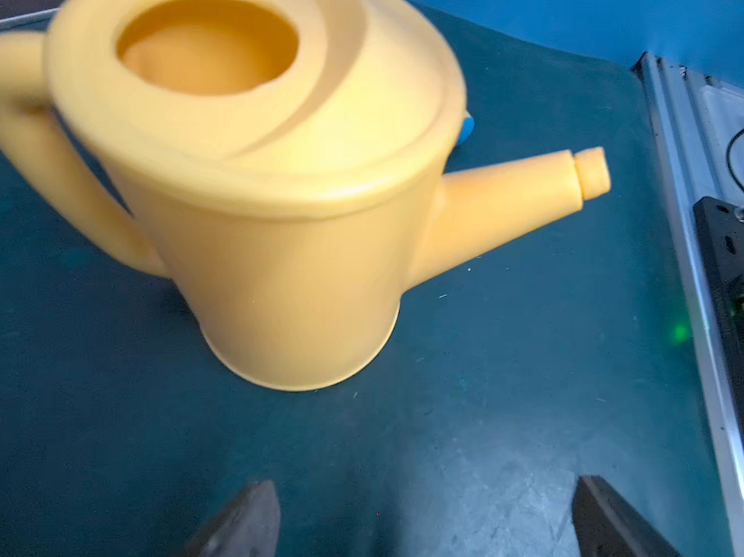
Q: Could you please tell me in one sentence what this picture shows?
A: A yellow watering can stands on a dark blue-green surface, with a metal rail to the right and two dark gripper tips at the bottom edge.
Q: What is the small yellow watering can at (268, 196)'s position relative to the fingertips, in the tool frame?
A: 0.030 m to the left / 0.066 m up / 0.006 m forward
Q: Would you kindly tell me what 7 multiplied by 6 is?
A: 7 multiplied by 6 is 42.
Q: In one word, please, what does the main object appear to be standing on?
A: Table
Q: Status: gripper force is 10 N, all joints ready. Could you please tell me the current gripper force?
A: The gripper force is 10 N.
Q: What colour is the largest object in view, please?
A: Yellow
